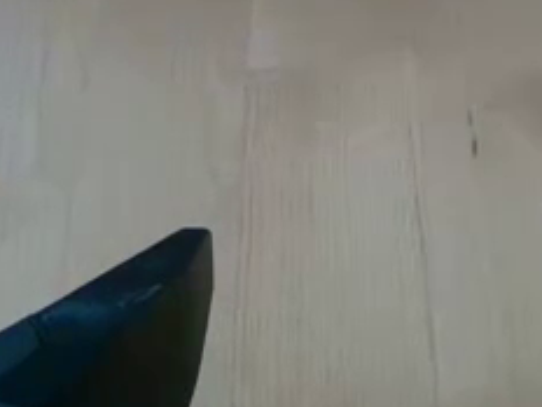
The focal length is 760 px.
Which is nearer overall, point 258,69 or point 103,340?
point 103,340

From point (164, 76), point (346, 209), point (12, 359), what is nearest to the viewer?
point (12, 359)

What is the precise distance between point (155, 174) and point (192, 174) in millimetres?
10

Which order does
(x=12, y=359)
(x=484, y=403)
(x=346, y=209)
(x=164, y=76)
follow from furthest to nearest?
(x=164, y=76)
(x=346, y=209)
(x=484, y=403)
(x=12, y=359)

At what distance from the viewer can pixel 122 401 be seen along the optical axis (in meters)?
0.08

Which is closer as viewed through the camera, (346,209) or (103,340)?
(103,340)

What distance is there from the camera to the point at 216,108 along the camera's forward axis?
0.20 m

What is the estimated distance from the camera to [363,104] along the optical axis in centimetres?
19.7

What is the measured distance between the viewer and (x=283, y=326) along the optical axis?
182 millimetres

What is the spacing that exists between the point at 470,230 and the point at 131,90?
0.327 ft

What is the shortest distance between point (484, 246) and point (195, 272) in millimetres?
99

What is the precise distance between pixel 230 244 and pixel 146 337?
0.11 meters

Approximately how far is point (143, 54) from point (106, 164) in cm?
3.4

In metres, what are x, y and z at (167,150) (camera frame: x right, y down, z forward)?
(-0.027, -0.014, 0.203)

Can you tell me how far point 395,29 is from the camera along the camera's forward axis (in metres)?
0.20

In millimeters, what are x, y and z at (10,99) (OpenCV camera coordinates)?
(-74, -30, 219)

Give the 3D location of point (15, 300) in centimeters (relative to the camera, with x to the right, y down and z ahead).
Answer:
(-6.4, 2.4, 19.7)

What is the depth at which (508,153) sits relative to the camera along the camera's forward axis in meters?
0.18

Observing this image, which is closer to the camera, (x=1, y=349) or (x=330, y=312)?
(x=1, y=349)

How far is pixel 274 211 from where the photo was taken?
0.629ft

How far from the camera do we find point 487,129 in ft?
0.62

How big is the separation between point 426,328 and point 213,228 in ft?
0.19

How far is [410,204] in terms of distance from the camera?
18.6 centimetres
